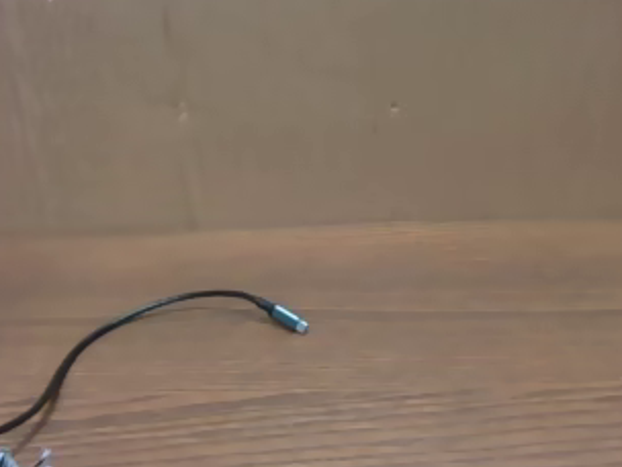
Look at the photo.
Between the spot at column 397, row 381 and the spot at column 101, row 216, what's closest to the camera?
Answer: spot at column 397, row 381
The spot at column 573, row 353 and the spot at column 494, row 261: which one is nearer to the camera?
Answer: spot at column 573, row 353
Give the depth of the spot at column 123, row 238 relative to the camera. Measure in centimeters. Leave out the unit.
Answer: 64.2
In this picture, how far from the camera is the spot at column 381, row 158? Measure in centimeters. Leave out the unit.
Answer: 60.8
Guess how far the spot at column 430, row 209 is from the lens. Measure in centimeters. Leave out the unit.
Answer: 62.5
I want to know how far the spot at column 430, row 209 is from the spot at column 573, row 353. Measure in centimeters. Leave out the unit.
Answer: 23.4
